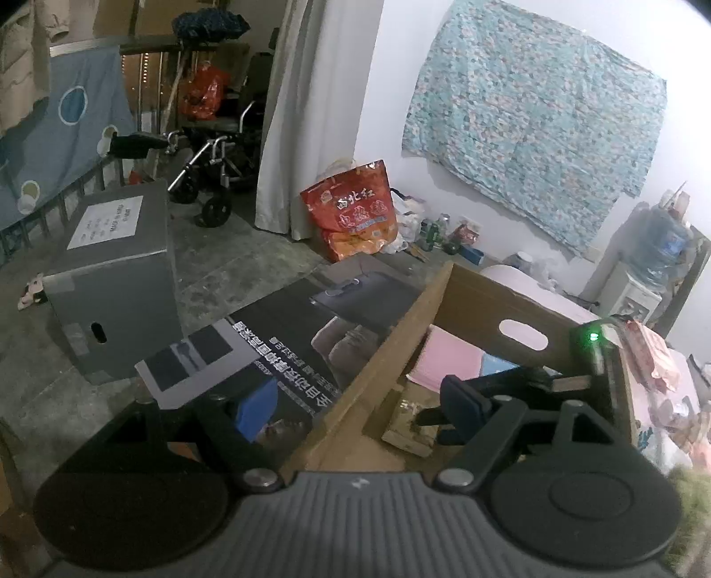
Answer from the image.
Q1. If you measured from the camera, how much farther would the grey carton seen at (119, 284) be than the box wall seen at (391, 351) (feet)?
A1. 1.1 feet

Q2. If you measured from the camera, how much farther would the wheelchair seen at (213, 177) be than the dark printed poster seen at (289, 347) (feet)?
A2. 3.2 feet

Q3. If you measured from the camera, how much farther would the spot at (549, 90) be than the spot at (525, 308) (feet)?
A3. 2.7 feet

